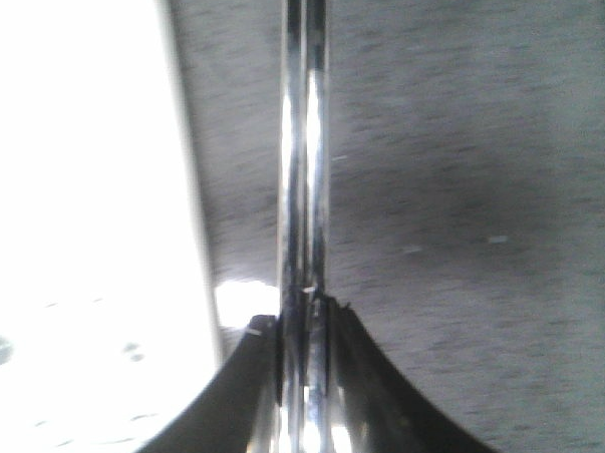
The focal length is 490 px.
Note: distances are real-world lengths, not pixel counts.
Query: how far between the spot at pixel (417, 296) and the spot at pixel (494, 281)
A rough figure will do.
Result: Close to 0.04m.
Query: what depth is the spot at pixel (348, 256) at
A rough figure will do.
Result: Its depth is about 0.23m.
Query: Is the gap between the camera and the spot at pixel (417, 296) smaller than 0.3m? Return a boolean.
Result: True
